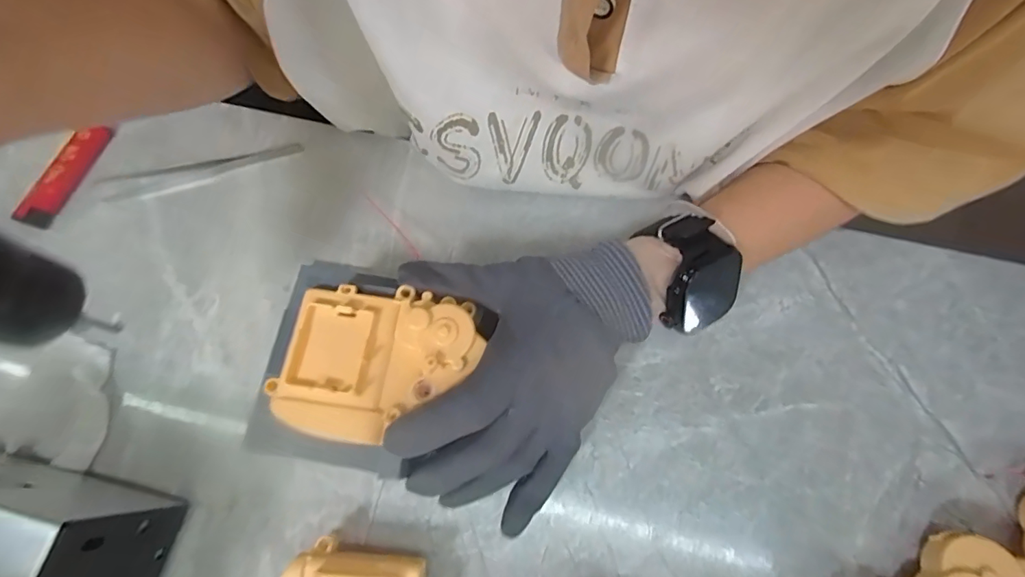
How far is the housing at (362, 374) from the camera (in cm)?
22.5
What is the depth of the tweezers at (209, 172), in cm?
32.5
